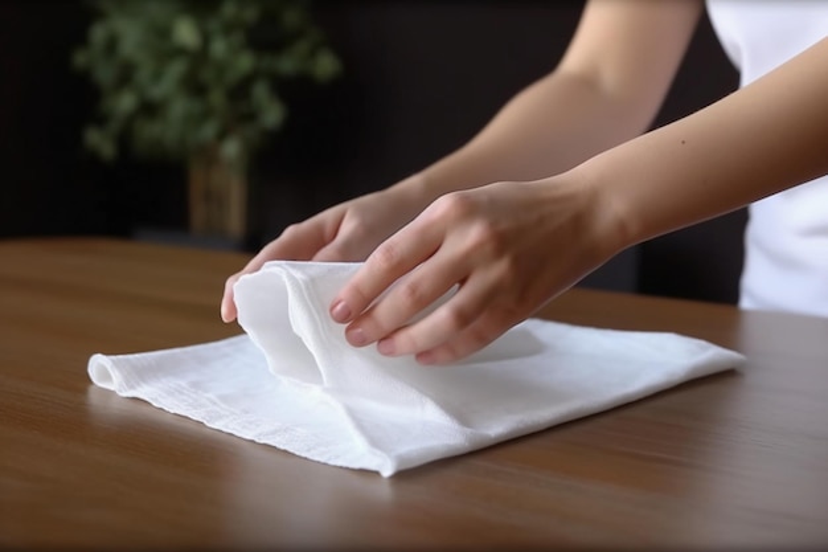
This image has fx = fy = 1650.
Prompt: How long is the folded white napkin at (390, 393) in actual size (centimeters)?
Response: 33.0

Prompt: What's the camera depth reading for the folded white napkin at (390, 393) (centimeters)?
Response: 80.8

